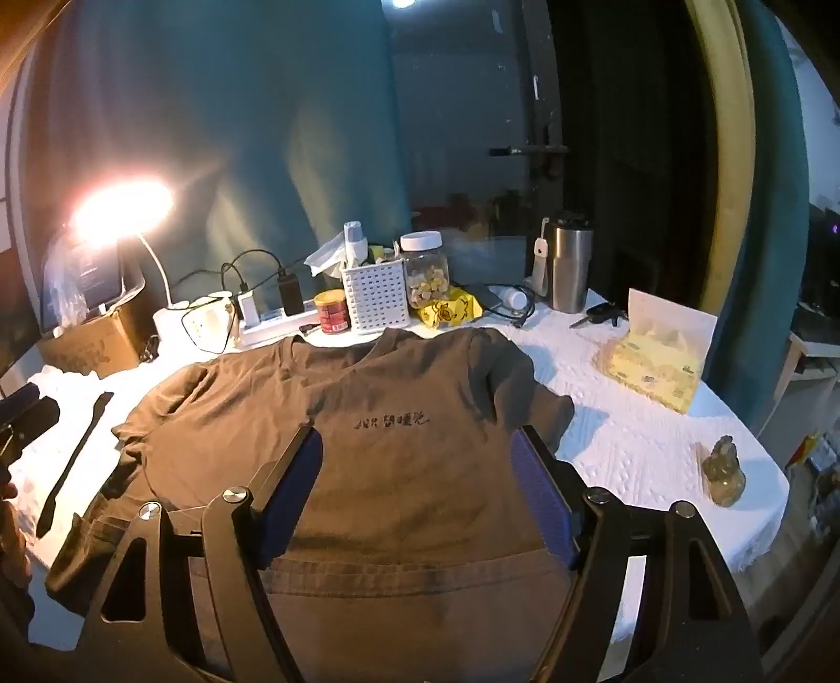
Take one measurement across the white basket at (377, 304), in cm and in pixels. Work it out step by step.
True size ≈ 9.4 cm
Opposite edges: (347, 302), (405, 292)
Size in pixels = √((405 - 347)² + (302 - 292)²) = 59 px
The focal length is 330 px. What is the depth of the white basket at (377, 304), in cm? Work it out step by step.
Distance = focal length · true size / size in pixels = 330 · 9.4 / 59 = 52.6 cm
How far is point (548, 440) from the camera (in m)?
0.282
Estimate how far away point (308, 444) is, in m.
0.099
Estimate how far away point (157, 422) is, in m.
0.332
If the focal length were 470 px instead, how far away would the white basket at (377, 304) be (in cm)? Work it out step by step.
Distance = focal length · true size / size in pixels = 470 · 9.4 / 59 = 74.9 cm
